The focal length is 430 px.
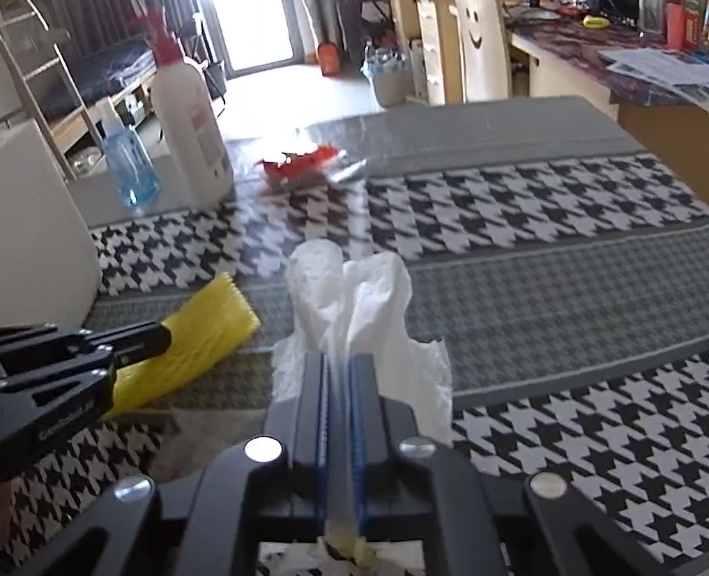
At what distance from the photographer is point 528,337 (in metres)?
0.24

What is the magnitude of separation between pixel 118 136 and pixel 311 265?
36.6cm

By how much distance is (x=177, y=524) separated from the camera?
0.208ft

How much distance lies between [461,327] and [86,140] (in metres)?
2.83

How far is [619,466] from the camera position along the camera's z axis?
17.3 centimetres

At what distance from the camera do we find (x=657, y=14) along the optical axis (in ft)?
2.30

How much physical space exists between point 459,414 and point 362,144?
333mm

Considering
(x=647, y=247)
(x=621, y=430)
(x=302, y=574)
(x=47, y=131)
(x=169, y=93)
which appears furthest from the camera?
(x=47, y=131)

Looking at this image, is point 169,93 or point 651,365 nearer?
point 651,365

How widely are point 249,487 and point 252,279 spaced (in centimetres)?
26.1

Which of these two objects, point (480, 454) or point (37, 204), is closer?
point (480, 454)

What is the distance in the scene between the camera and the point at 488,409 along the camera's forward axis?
0.21 m

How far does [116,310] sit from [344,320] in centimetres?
26.2

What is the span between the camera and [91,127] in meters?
1.85

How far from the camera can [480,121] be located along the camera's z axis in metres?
0.46

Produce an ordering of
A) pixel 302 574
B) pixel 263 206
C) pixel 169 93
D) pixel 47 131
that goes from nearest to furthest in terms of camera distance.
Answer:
1. pixel 302 574
2. pixel 169 93
3. pixel 263 206
4. pixel 47 131

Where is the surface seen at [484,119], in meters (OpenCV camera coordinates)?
(0.156, -0.198, 0.465)

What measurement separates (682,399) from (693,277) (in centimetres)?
11.2

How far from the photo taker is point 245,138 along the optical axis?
52.0 cm

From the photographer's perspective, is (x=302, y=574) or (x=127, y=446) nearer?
(x=302, y=574)

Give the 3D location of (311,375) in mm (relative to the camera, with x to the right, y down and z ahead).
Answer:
(-11, 22, 107)

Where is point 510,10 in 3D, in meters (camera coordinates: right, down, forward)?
(0.446, -0.760, 0.947)

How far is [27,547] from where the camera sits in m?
0.17
